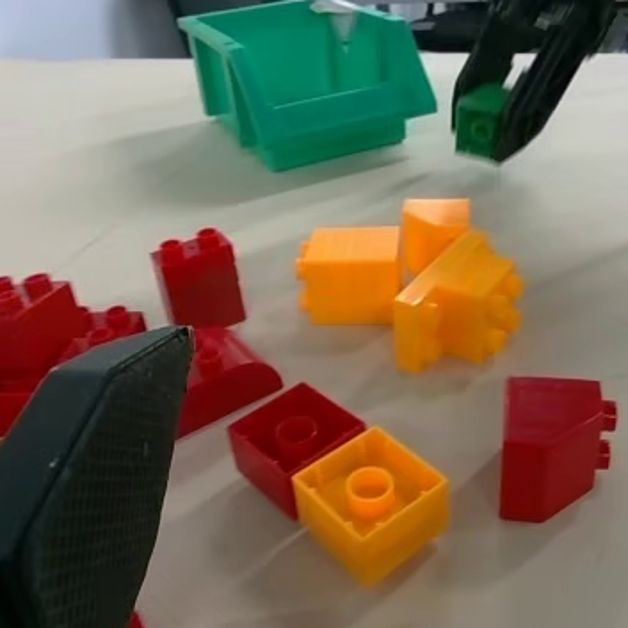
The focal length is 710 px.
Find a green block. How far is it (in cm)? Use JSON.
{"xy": [477, 109], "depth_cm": 39.1}
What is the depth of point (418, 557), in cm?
19.6
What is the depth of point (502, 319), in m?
0.258
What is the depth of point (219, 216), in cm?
40.8
